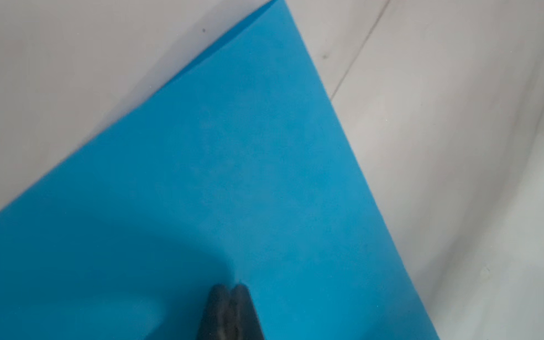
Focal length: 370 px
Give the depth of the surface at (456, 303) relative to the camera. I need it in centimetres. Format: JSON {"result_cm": 18.6}
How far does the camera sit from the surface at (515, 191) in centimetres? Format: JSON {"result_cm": 20.1}
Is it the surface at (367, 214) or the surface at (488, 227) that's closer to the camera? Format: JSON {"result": "surface at (367, 214)"}
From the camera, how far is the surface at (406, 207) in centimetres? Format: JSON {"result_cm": 14.7}
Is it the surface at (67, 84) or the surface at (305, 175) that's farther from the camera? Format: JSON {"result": "surface at (305, 175)"}
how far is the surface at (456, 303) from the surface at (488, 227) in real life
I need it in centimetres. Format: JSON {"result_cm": 3.6}
